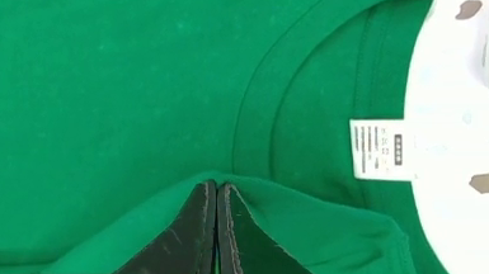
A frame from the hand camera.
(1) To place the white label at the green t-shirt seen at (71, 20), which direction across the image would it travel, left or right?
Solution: Left.
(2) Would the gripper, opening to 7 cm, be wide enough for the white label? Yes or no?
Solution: Yes.
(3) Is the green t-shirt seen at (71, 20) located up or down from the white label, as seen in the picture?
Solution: Up.
